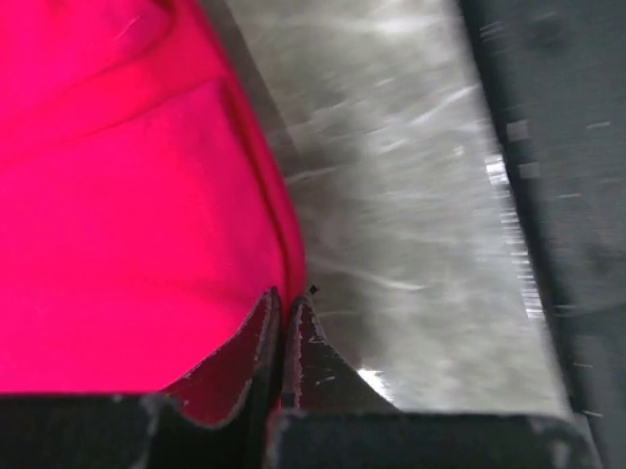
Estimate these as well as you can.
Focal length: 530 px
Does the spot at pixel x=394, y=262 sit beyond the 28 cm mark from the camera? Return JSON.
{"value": false}
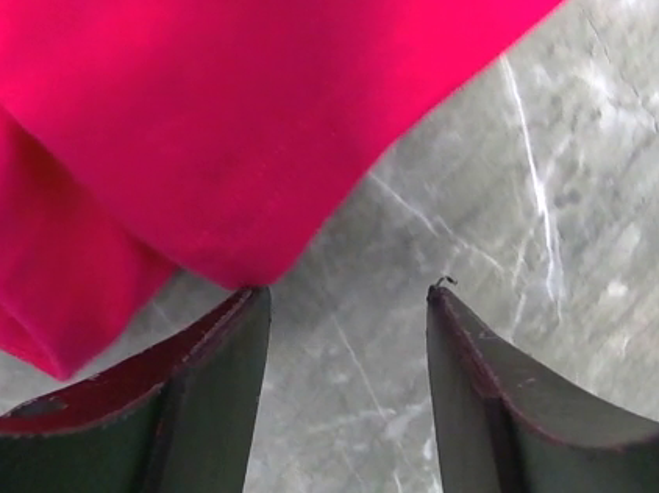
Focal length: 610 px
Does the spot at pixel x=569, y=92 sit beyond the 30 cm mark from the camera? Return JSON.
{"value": false}
